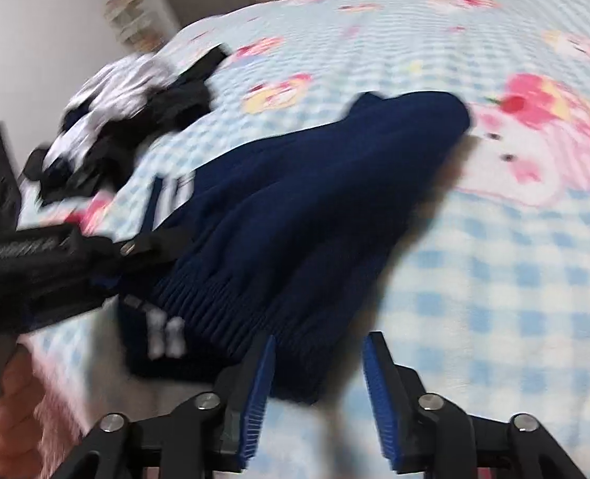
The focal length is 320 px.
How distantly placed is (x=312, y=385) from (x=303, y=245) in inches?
2.71

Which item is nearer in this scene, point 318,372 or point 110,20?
point 318,372

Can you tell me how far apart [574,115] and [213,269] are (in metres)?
0.334

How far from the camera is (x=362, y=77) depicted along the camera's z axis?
0.368 meters

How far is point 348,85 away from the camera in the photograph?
1.188 feet

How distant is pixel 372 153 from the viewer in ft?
0.600

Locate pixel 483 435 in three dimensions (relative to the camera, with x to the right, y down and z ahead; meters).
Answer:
(0.045, 0.046, 0.057)

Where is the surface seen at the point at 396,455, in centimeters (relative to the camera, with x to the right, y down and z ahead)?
(2.3, 5.0, 6.0)

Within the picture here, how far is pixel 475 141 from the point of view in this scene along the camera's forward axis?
0.797 ft

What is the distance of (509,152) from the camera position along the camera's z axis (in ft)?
0.720

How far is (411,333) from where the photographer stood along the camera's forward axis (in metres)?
0.147

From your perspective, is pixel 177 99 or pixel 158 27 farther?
pixel 158 27

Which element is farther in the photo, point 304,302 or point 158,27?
point 158,27

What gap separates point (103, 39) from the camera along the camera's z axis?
1862 millimetres

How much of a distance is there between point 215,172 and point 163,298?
7.11 inches

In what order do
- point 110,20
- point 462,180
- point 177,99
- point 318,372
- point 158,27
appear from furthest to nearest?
point 158,27 → point 110,20 → point 177,99 → point 462,180 → point 318,372

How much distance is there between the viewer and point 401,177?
0.601 feet

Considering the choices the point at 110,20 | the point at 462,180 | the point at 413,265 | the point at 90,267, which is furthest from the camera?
the point at 110,20

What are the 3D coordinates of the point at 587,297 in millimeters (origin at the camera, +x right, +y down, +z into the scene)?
(148, 27, 112)

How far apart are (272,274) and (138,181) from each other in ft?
1.011

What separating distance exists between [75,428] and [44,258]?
0.616ft

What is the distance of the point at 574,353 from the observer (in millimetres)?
103

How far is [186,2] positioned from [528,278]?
10.652ft
